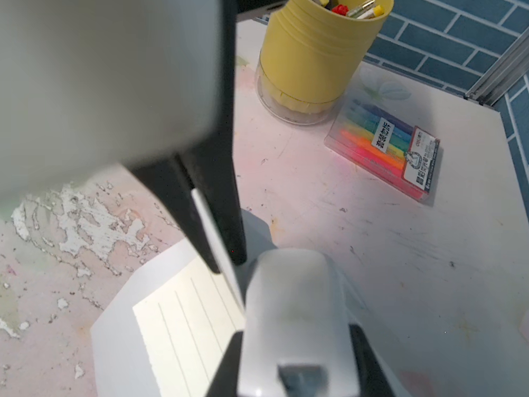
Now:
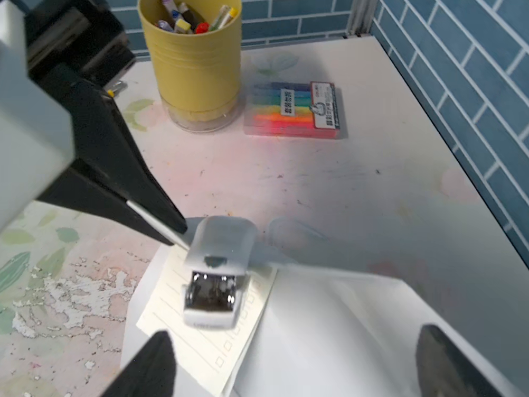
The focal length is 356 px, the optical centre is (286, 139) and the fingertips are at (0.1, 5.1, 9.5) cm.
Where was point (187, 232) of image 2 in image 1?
[245, 265]
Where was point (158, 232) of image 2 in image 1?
[209, 249]
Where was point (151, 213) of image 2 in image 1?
[214, 219]
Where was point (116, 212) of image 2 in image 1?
[174, 197]
